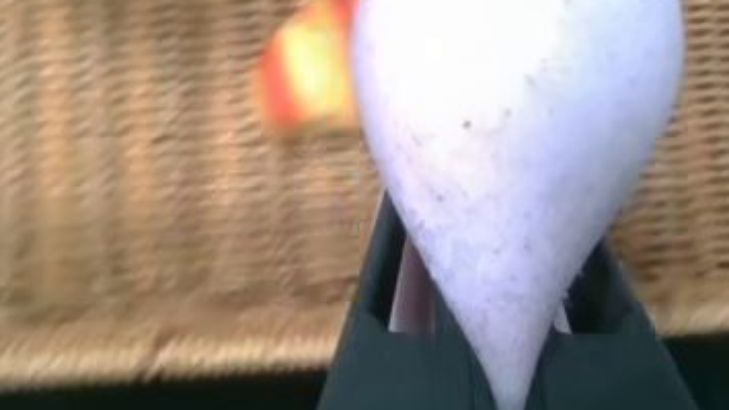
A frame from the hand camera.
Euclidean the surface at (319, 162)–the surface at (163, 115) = 0.056 metres
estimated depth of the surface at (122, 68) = 0.237 metres
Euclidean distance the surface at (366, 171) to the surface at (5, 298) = 0.125 metres
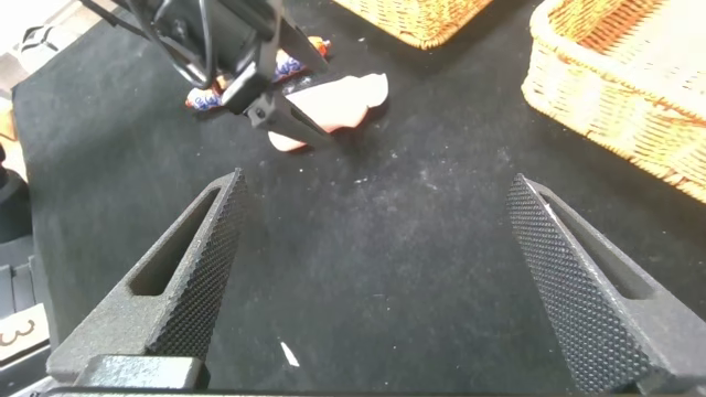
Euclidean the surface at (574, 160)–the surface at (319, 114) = 0.209 metres
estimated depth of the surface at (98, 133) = 0.473 metres
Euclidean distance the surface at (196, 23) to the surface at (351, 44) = 0.194 metres
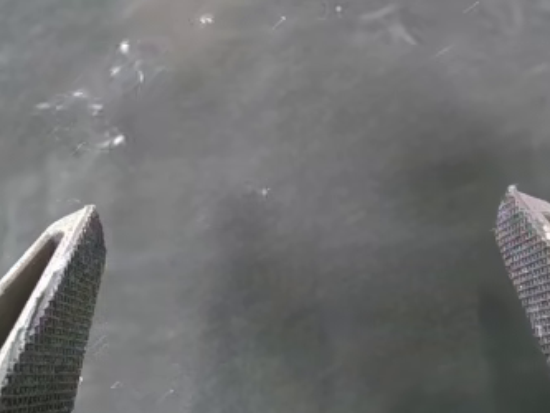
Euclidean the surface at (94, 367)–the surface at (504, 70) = 0.206 metres
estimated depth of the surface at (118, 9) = 0.264 metres
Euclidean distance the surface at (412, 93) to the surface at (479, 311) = 0.095 metres
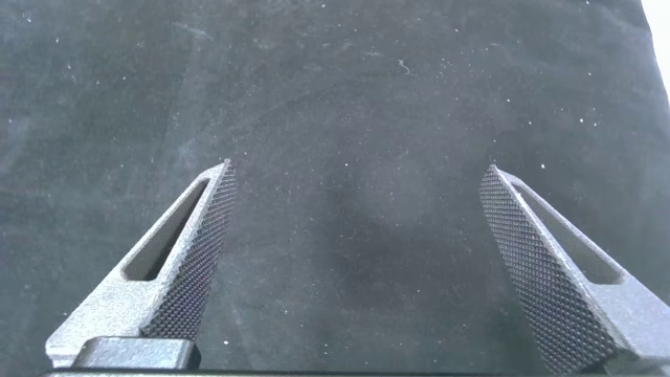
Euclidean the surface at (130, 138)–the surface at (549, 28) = 0.307 metres
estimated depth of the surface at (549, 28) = 0.256 metres
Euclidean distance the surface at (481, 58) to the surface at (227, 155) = 0.190 metres
